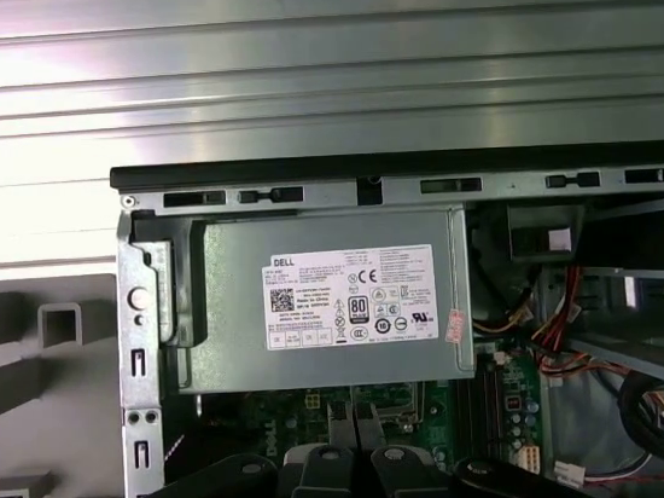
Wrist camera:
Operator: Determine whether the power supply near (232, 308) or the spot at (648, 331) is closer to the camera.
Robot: the power supply near (232, 308)
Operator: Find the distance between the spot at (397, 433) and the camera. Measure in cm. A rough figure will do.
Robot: 35 centimetres
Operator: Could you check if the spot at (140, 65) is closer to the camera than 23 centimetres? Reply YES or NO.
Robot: NO
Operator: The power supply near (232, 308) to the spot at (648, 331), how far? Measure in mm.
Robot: 304 millimetres
